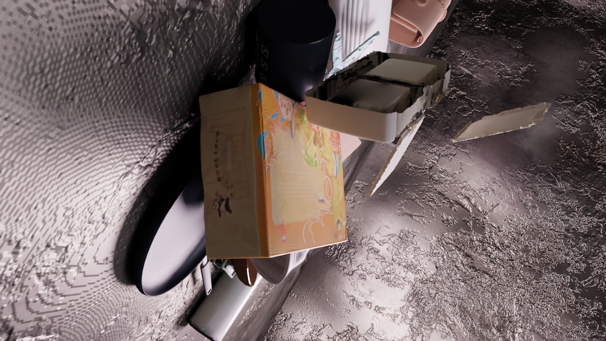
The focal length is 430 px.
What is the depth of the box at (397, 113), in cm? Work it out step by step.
Opposite edges: (306, 93), (549, 106)
Physical size ≈ 23.6 cm
Apparent size = sqrt((549 - 306)^2 + (106 - 93)^2) = 243 px
Depth = focal length * physical size / apparent size = 430 * 23.6 / 243 = 41.8 cm
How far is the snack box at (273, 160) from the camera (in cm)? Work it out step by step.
Opposite edges: (259, 83), (259, 257)
Physical size ≈ 17.9 cm
Apparent size = 257 - 83 = 174 px
Depth = focal length * physical size / apparent size = 430 * 17.9 / 174 = 44.2 cm
